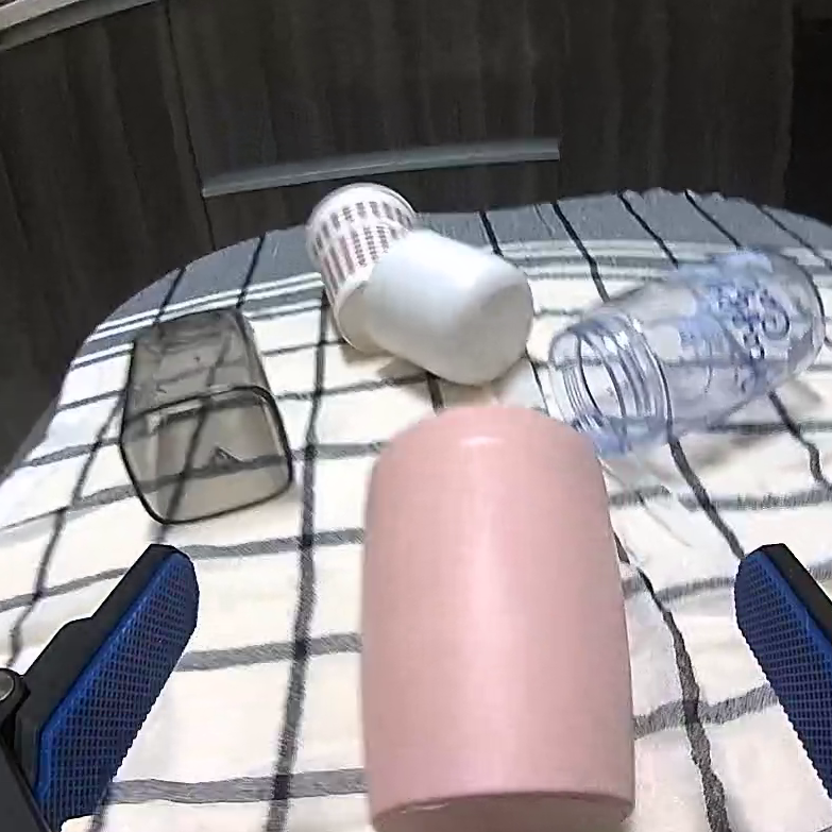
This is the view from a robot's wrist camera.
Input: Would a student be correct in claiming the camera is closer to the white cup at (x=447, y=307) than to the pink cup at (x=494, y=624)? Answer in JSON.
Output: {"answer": "no"}
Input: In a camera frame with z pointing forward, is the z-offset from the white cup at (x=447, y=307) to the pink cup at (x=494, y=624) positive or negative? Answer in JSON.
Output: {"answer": "negative"}
